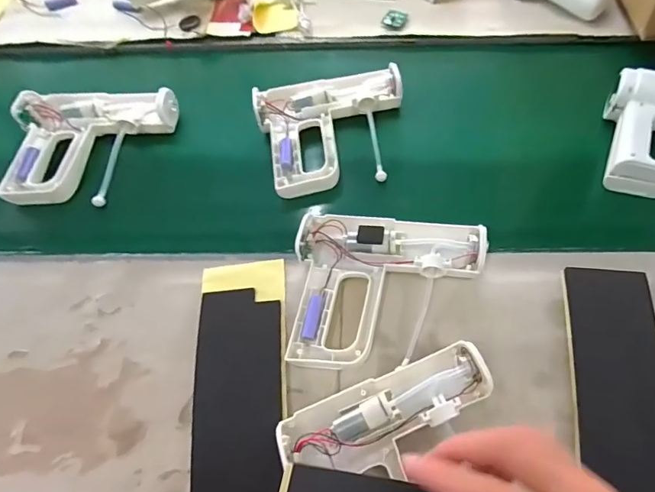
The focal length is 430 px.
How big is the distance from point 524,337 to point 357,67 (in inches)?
20.70

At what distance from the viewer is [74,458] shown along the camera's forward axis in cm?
46.8

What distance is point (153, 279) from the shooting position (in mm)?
554

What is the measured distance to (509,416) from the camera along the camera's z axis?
1.372ft

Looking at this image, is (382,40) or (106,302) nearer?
(106,302)

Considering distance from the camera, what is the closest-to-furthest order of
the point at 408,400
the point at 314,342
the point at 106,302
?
1. the point at 408,400
2. the point at 314,342
3. the point at 106,302

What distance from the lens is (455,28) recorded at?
2.442ft

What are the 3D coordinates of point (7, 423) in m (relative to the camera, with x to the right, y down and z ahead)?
(-0.338, 0.193, 0.495)

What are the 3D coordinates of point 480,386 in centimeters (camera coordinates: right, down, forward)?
(15.4, 14.1, 40.7)

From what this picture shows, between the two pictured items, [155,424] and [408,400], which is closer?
[408,400]

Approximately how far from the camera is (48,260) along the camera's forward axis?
1.931 ft

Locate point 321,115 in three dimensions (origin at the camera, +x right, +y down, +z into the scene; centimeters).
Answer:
(-0.5, -18.2, 64.9)

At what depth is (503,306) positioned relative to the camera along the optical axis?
1.574 ft

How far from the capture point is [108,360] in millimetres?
517

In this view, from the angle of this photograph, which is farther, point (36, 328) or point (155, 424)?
point (36, 328)

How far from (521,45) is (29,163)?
2.521 ft

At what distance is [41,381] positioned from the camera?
0.51 m

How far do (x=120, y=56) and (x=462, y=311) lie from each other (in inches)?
27.64

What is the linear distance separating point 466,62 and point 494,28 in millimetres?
71

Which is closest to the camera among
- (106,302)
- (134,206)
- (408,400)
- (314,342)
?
(408,400)

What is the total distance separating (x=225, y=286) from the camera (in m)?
0.53

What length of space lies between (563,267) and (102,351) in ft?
1.78

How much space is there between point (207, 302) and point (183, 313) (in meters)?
0.03
